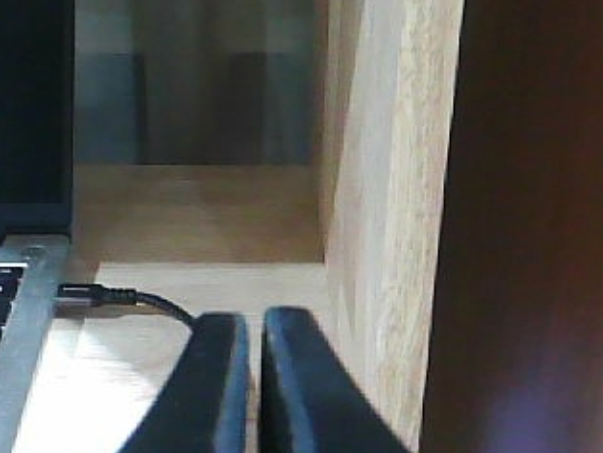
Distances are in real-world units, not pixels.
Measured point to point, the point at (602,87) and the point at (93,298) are 10.1 inches apart.
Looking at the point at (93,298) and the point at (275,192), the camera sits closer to the point at (93,298).
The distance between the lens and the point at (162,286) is 19.1 inches.
